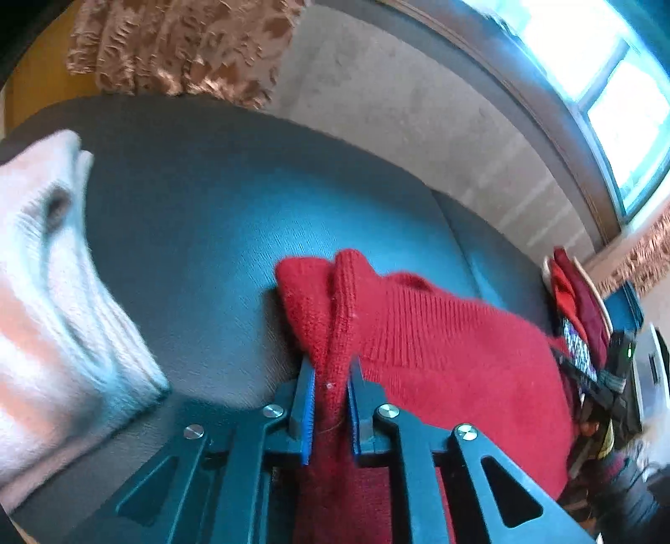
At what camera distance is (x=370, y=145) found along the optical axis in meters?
0.542

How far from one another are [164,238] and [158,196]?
0.048 m

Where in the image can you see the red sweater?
(440, 335)

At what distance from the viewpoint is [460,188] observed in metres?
0.602

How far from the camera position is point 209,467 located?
0.183ft

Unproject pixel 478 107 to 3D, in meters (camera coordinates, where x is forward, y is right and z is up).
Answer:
(0.417, 0.341, 0.425)

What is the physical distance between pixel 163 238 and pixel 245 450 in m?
0.148

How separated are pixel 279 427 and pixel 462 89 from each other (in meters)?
0.662

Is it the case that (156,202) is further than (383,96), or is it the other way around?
(383,96)

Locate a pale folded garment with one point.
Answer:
[55, 293]

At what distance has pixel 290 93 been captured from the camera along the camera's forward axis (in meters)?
0.443

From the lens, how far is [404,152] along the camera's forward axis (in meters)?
0.547

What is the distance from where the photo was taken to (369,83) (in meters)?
0.421

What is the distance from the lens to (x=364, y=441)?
68 mm

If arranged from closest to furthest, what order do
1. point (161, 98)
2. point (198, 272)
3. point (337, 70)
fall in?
point (198, 272)
point (161, 98)
point (337, 70)

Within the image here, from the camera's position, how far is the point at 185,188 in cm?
17.8

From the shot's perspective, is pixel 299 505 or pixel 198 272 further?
pixel 198 272

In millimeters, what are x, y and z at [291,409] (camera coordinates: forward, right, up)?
(78, -13, -39)

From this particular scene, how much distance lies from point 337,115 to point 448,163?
0.301 meters
